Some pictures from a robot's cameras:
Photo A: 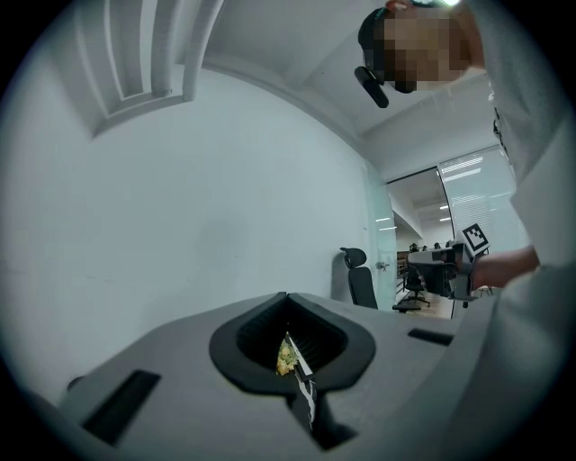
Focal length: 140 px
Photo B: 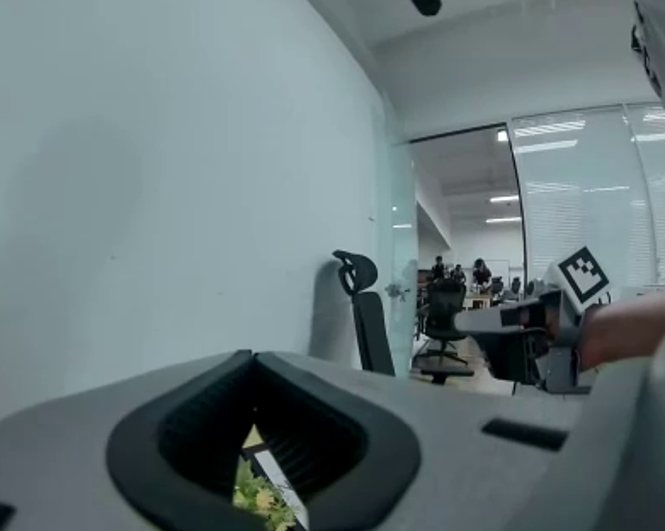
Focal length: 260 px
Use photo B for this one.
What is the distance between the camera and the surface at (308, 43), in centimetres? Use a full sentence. The surface at (308, 43) has a depth from the camera of 97.1 centimetres.
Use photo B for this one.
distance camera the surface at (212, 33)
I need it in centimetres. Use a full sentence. Measured from the camera, the surface at (212, 33) is 50.8 centimetres away.
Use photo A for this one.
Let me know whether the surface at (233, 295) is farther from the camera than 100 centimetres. no
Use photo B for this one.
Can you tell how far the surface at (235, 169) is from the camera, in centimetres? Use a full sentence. The distance from the camera to the surface at (235, 169) is 62.8 centimetres.
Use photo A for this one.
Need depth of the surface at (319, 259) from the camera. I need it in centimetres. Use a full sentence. The range from the camera to the surface at (319, 259) is 94.4 centimetres.
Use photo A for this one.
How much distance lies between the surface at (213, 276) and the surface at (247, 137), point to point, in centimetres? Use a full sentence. The distance of the surface at (213, 276) from the surface at (247, 137) is about 84.3 centimetres.
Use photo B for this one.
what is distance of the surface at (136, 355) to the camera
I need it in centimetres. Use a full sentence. Seen from the camera, the surface at (136, 355) lies at a depth of 41.7 centimetres.
